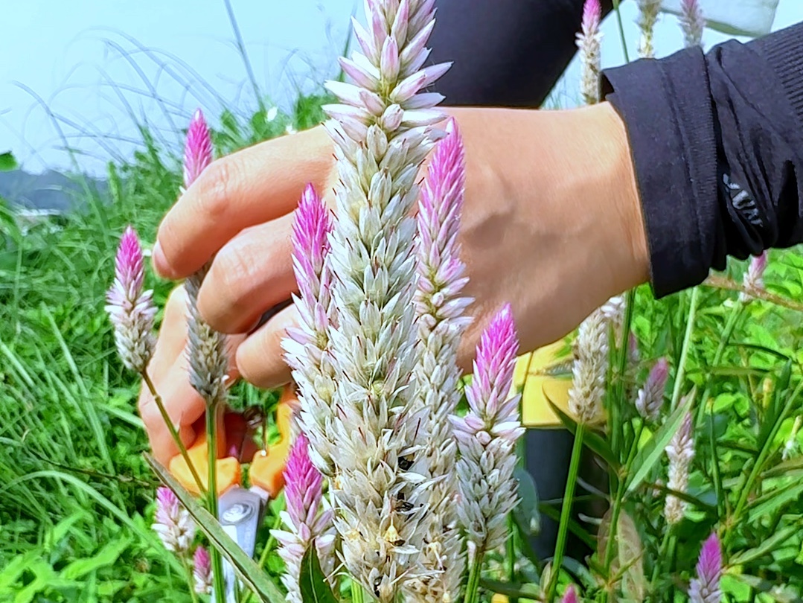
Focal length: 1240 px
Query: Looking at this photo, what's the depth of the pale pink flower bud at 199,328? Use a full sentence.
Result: The distance from the camera to the pale pink flower bud at 199,328 is 376 mm.
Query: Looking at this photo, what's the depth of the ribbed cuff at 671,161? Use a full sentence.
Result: The distance from the camera to the ribbed cuff at 671,161 is 407 mm.
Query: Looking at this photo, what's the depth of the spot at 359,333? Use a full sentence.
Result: The distance from the camera to the spot at 359,333 is 238 mm.
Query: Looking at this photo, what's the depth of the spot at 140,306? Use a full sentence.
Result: The distance from the camera to the spot at 140,306 is 381 mm.
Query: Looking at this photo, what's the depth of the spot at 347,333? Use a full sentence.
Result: The distance from the camera to the spot at 347,333 is 239 mm.
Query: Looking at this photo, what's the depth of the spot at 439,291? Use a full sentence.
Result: The distance from the camera to the spot at 439,291 is 291 mm.
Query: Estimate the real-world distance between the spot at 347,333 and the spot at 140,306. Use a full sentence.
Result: Measured in 3D, the distance from the spot at 347,333 to the spot at 140,306 is 158 mm.
